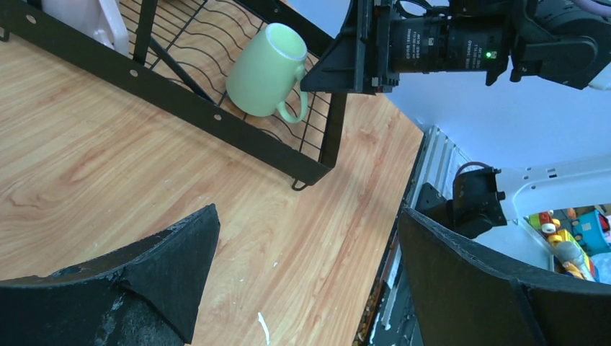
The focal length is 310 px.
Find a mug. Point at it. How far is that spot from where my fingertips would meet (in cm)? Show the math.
Where the fingertips would meet: pixel (308, 212), depth ≈ 14.9 cm
Mug: pixel (268, 68), depth ≈ 37.0 cm
Ahead = object depth − fingertip depth = 37.0 − 14.9 = 22.1 cm
Right of the fingertips ≈ -5.0 cm
Down from the fingertips ≈ -14.5 cm
Straight-line distance = √(ahead² + right² + down²) = √(22.1² + (-5.0)² + (-14.5)²) = 26.9 cm
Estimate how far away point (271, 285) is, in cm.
36.3
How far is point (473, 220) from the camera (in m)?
0.45
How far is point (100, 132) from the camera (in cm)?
33.6
